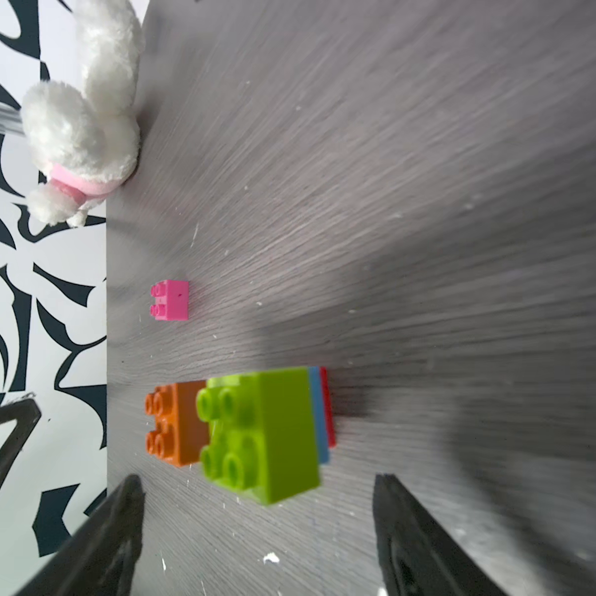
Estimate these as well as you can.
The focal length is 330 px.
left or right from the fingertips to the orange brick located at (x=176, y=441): left
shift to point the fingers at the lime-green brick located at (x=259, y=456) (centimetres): left 0.4, up 1.0
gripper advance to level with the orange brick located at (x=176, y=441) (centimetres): 3.5
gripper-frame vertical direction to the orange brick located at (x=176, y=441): down
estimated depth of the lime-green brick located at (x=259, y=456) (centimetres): 9.3
